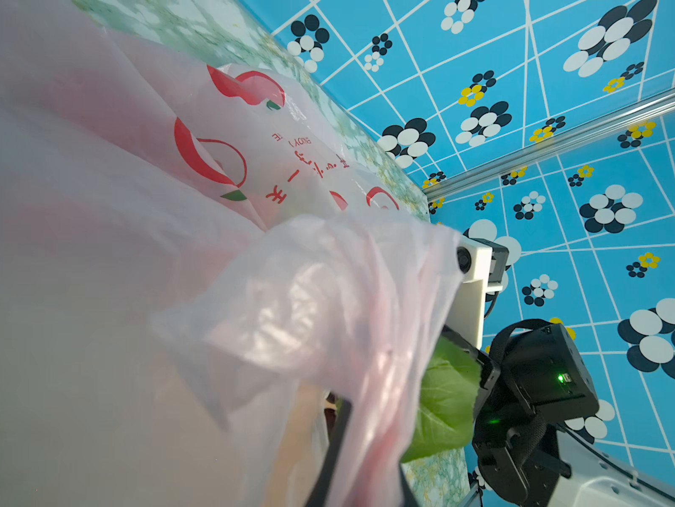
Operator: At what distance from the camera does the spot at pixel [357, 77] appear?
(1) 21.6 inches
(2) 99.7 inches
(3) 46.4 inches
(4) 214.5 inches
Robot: 1
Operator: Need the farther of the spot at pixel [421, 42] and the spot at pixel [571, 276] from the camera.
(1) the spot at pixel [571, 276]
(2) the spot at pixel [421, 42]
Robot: 1
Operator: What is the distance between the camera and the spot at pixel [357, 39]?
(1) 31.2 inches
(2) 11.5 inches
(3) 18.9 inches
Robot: 3
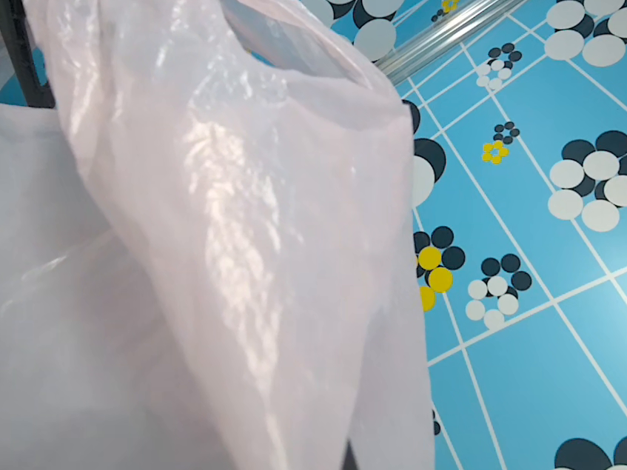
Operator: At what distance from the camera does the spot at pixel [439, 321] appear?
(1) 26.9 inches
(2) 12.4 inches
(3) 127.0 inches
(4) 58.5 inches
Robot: 1
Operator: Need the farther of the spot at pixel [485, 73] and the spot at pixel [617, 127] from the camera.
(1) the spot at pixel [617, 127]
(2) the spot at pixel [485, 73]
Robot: 2
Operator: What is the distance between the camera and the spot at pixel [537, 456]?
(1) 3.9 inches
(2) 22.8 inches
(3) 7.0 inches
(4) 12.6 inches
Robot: 2
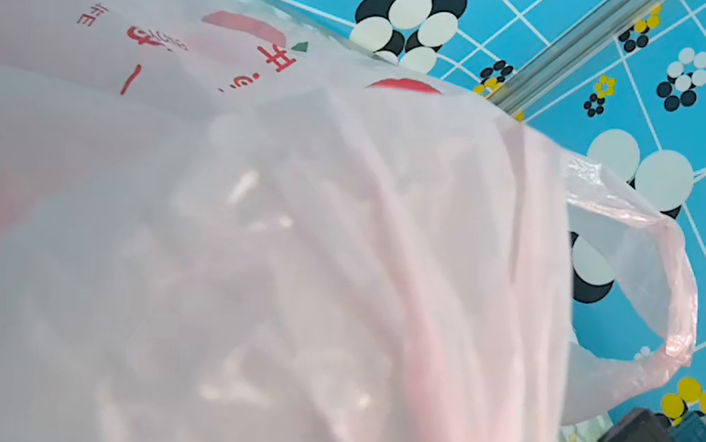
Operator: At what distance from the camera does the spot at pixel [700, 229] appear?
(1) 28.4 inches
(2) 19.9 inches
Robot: 1
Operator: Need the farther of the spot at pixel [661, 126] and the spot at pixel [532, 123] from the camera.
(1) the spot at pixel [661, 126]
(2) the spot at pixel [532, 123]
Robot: 2
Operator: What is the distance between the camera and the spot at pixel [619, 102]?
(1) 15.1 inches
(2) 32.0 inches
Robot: 2
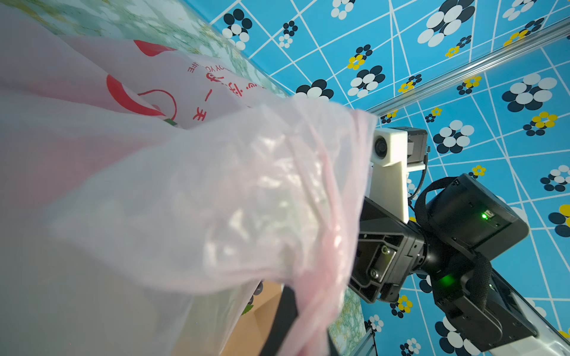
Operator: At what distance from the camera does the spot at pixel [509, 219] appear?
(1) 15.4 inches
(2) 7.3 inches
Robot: 2
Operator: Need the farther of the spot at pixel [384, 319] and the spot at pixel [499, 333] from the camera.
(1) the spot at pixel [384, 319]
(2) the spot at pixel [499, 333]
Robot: 1
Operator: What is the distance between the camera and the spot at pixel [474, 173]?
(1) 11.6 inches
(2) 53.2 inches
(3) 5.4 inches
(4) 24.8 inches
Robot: 4
